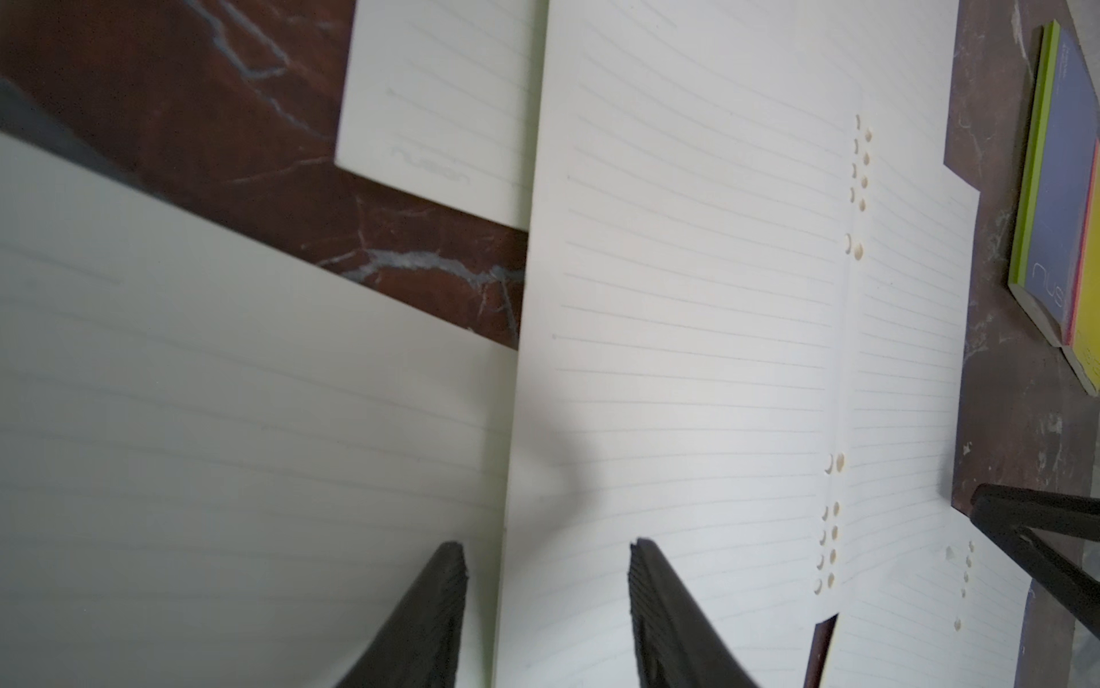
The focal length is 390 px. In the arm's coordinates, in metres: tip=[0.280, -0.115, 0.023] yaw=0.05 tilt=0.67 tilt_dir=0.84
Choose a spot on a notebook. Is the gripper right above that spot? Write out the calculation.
Notebook: pixel (930, 632)
Going straight down, the gripper lands at: (529, 541)
Gap right in the picture ≈ 0.267 m
Gap up in the picture ≈ -0.114 m
Picture right, in the arm's axes = (cos(yaw), sin(yaw)) = (cos(0.05), sin(0.05)) = (0.999, 0.050)
Picture up, in the arm's axes = (-sin(yaw), cos(yaw)) = (-0.050, 0.999)
Move = gap right * picture right + gap up * picture up = 0.267 * (0.999, 0.050) + (-0.114) * (-0.050, 0.999) = (0.272, -0.101) m
Target = tip + move = (0.280, -0.115) + (0.272, -0.101) = (0.552, -0.216) m
Length of the move = sqrt(0.272^2 + (-0.101)^2) = 0.290 m
Lined up (within 0.02 m)? 0.290 >= 0.02, so no
